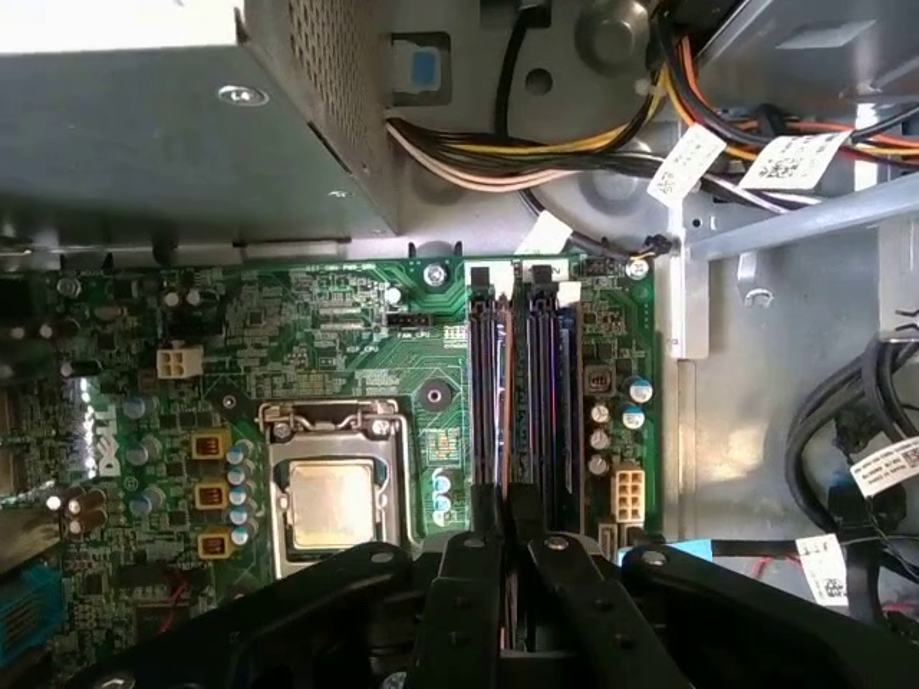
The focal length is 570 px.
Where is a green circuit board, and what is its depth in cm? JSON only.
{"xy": [305, 330], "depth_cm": 20.4}
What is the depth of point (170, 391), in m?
0.206
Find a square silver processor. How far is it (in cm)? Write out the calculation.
Pixel: (333, 494)
Edges: (290, 505), (374, 505)
Size in pixels = 374 - 290 = 84 px
True size ≈ 3.0 cm
Distance = focal length * true size / size in pixels = 570 * 3.0 / 84 = 20.4 cm
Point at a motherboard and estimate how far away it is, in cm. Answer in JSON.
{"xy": [218, 427], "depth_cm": 20.5}
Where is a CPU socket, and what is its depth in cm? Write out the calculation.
Pixel: (336, 451)
Edges: (270, 491), (399, 478)
Size in pixels = sqrt((399 - 270)^2 + (491 - 478)^2) = 130 px
True size ≈ 4.7 cm
Distance = focal length * true size / size in pixels = 570 * 4.7 / 130 = 20.6 cm
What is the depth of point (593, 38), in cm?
20.8
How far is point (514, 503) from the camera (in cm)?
14.8
